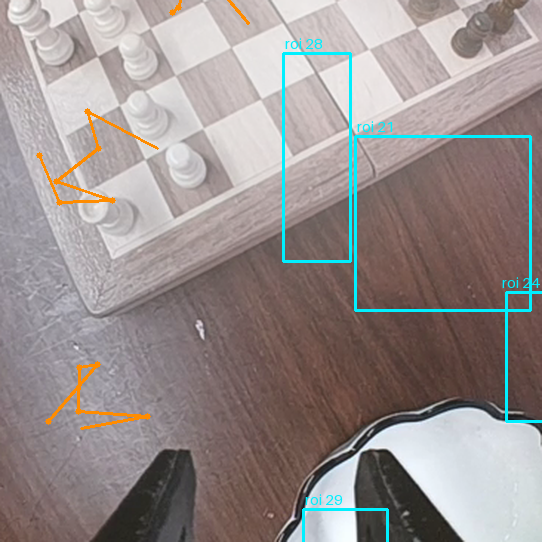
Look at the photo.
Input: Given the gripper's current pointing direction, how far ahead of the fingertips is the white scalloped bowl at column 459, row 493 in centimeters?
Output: Roughly 6.1 cm ahead of the tips.
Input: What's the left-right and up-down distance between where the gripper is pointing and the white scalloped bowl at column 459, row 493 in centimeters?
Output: Move 8.5 cm right and 10.8 cm down to align with the white scalloped bowl at column 459, row 493.
